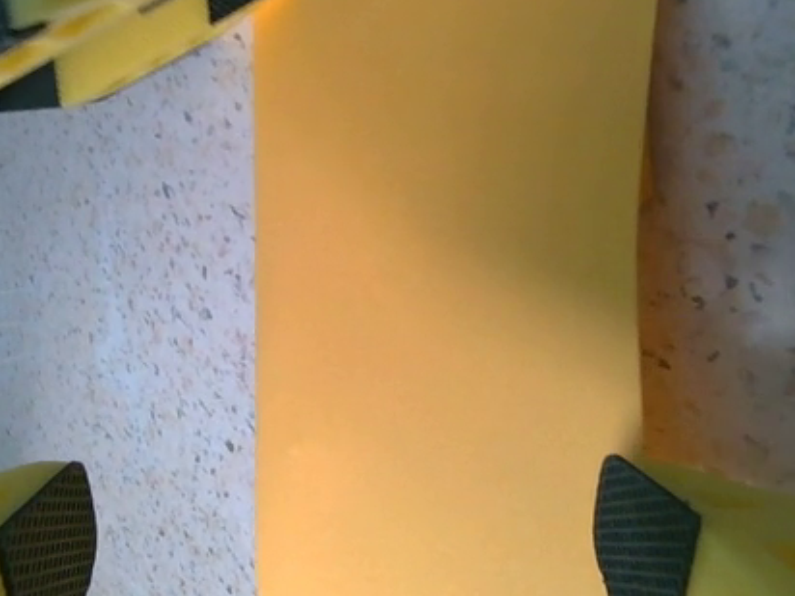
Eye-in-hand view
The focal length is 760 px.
[request] Give the two-axis move, ignoring depth, that centers the gripper on the paper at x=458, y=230. Report lengths in cm.
[reply] Right 2.0 cm, then up 1.3 cm.
[request] How far does the arm still need to advance before the fingertips are even with the paper, in cm?
[reply] Around 4.8 cm.
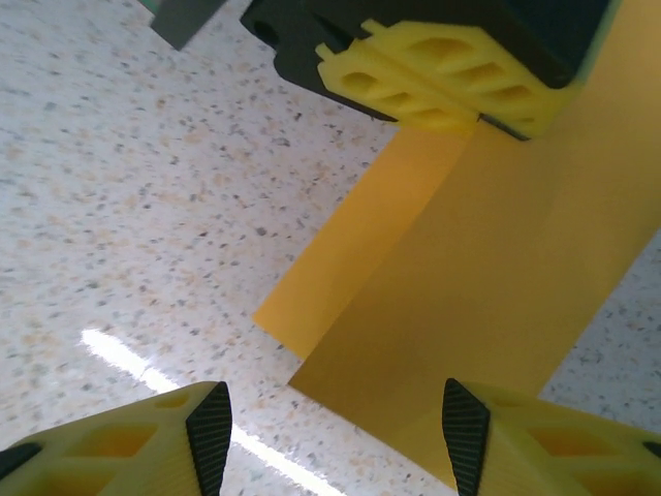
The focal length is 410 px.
[request] Give the two-axis move, ignoring depth, that centers the gripper on the paper at x=485, y=258. Report lengths in cm.
[reply] Right 3.9 cm, then up 2.4 cm.
[request] How far does the arm still need to advance before the fingertips are even with the paper at x=485, y=258, in cm?
[reply] Around 2.7 cm.
